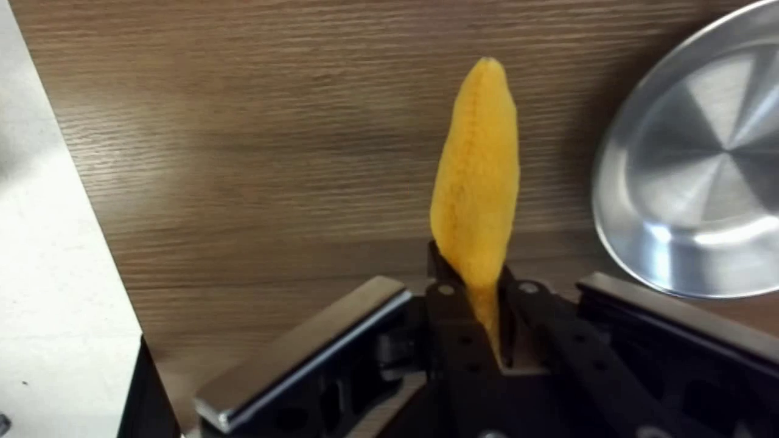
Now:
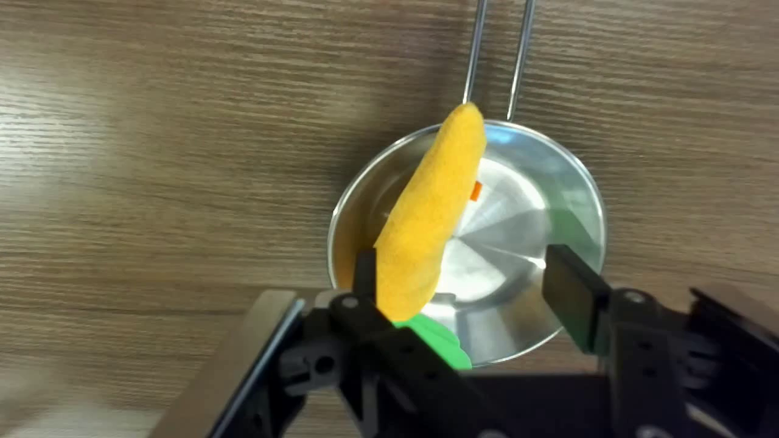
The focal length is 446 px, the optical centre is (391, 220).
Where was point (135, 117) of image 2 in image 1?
[374, 71]
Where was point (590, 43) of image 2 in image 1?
out of view
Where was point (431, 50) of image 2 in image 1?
out of view
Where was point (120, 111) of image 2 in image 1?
[360, 67]
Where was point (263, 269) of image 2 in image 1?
hidden
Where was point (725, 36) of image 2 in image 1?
out of view
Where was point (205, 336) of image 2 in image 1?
hidden
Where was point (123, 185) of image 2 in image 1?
[357, 149]
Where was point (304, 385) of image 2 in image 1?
on the gripper
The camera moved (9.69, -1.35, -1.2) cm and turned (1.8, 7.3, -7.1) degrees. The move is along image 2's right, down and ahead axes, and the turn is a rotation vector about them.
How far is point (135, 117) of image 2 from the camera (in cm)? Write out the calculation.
Same point in image 1: (374, 71)
Lens distortion: small
Without the rotation = (374, 71) rotated by (-1.8, -7.3, 7.1) degrees = (335, 80)
Parallax in x = 335 - 135 = 200 px
Pixels from centre = 335 - 391 = -56 px
Depth = (focal length * move right - pixels from centre * move ahead) / parallax = (446 * 9.69 - (-56) * (-1.2)) / 200 = (4321.74 - 67.2) / 200 = 4254.54 / 200 = 21.3 cm
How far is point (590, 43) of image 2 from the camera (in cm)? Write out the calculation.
Same point in image 1: out of view, so can't triangulate
Depth ~ 19.5 cm
